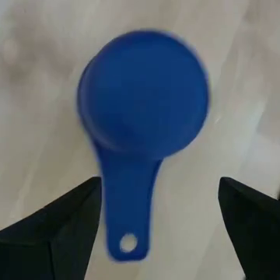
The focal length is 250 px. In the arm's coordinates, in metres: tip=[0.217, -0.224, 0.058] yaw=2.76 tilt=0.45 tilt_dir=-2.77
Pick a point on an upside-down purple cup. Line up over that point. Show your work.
Upside-down purple cup: pixel (141, 86)
Spot straight below the gripper: (122, 168)
Offset right in the picture: about -0.001 m
Offset up in the picture: about 0.046 m
Picture right, in the arm's axes = (cos(yaw), sin(yaw)) = (cos(2.76), sin(2.76)) = (-0.928, 0.372)
Picture up, in the arm's axes = (-sin(yaw), cos(yaw)) = (-0.372, -0.928)
Move = offset right * picture right + offset up * picture up = -0.001 * (-0.928, 0.372) + 0.046 * (-0.372, -0.928) = (-0.016, -0.043) m
Target = tip + move = (0.217, -0.224) + (-0.016, -0.043) = (0.201, -0.267) m
Distance to move = sqrt((-0.016)^2 + (-0.043)^2) = 0.046 m
Already lined up (within 0.02 m)? 0.046 >= 0.02, so no
